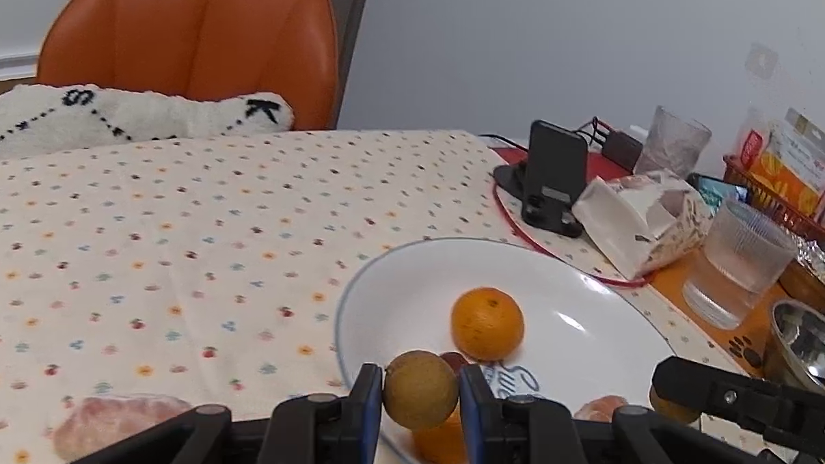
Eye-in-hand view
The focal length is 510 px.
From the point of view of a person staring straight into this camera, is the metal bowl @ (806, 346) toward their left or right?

left

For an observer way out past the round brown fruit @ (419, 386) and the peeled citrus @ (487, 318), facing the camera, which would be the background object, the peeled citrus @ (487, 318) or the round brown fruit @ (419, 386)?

the round brown fruit

